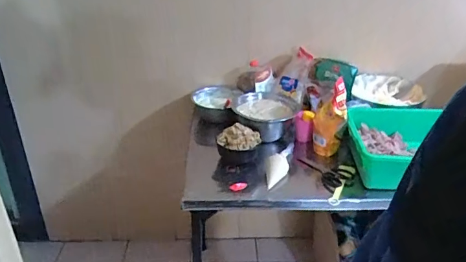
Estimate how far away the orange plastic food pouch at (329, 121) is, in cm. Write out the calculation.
Opposite edges: (341, 76), (318, 155)
True span ~ 26.3 cm
Apparent span = sqrt((341 - 318)**2 + (155 - 76)**2) = 82 px
Focal length ~ 420 px
Depth = focal length * true span / apparent span = 420 * 26.3 / 82 = 134.7 cm
